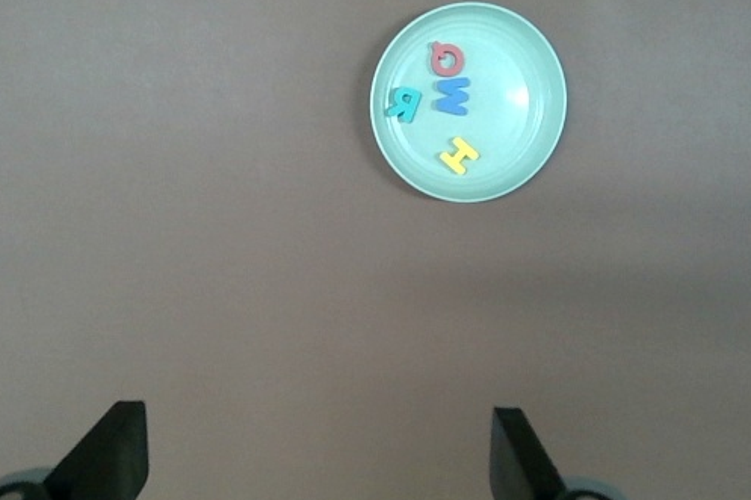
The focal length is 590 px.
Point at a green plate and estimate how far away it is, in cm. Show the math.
Position in the image: (467, 103)
Opposite edges: (468, 3), (468, 201)
Apparent size = 201 − 3 = 198 px
True size ≈ 19.9 cm
Distance from the camera = focal length × true size ÷ apparent size = 590 × 19.9 ÷ 198 = 59.3 cm
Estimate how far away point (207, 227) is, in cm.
63.4
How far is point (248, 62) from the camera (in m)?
0.61
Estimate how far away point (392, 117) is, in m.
0.60
